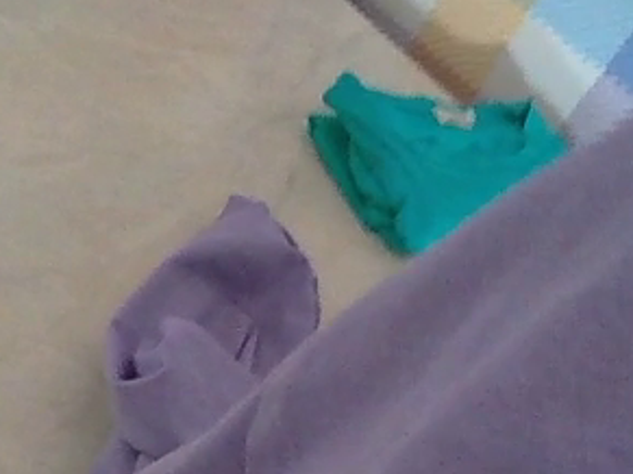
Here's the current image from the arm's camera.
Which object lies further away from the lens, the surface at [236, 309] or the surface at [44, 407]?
The surface at [236, 309].
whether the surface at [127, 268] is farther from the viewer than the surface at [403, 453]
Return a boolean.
True
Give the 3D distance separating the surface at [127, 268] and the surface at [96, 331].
5.3 cm.
